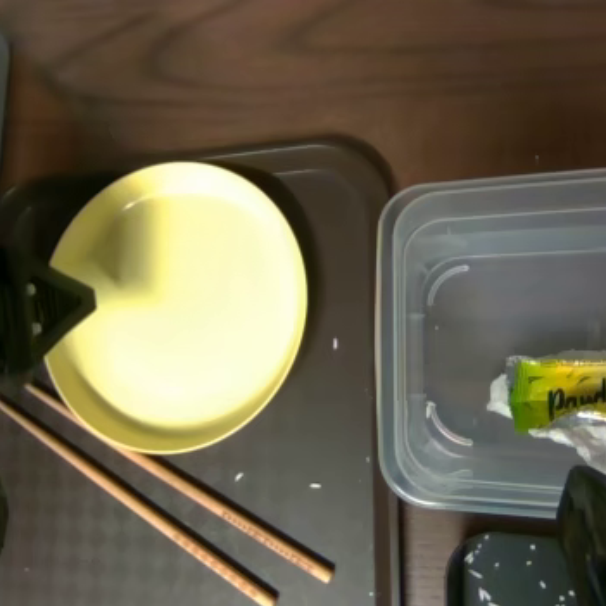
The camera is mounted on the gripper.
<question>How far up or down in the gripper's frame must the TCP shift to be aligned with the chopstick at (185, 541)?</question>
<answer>Down: 20.3 cm.</answer>
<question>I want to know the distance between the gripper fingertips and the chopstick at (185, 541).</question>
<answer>About 27.9 cm.</answer>
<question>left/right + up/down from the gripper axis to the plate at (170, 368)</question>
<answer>Left: 7.0 cm, down: 11.7 cm.</answer>
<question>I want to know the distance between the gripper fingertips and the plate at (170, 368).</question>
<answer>About 28.0 cm.</answer>
